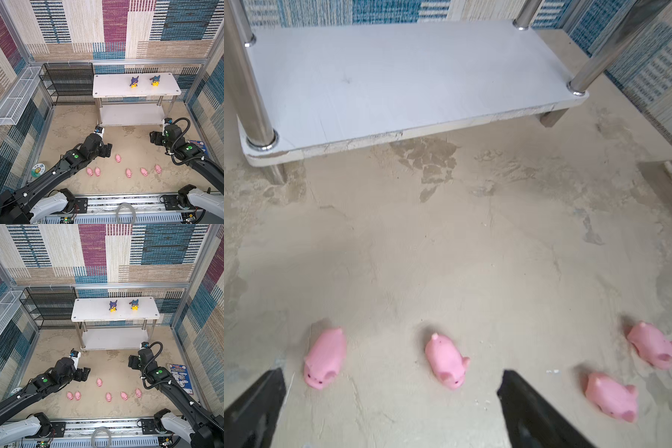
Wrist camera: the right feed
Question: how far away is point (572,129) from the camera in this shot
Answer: ~51.4 centimetres

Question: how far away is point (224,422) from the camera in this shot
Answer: ~5.5 centimetres

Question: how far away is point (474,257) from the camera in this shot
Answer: ~32.9 centimetres

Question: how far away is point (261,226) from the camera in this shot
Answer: ~24.5 centimetres

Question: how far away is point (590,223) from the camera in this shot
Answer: ~42.5 centimetres

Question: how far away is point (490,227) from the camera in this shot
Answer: ~35.7 centimetres

